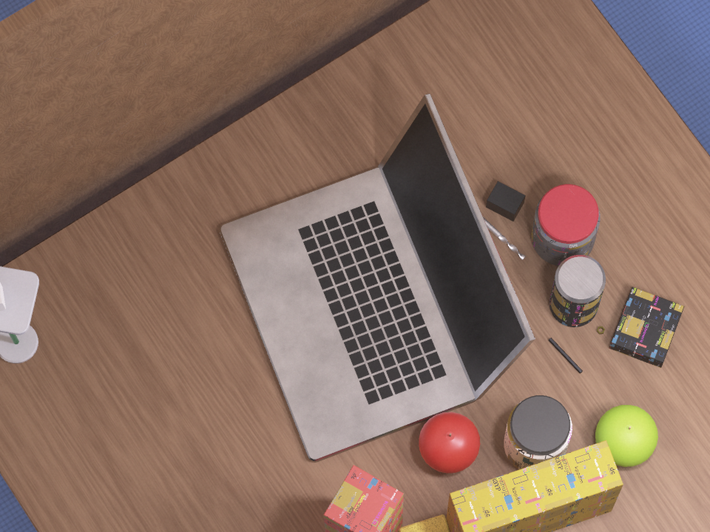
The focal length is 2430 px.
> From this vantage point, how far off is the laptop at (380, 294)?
327 cm
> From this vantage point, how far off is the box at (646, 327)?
324 cm
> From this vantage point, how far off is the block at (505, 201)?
329 cm
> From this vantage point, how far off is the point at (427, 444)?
316 cm
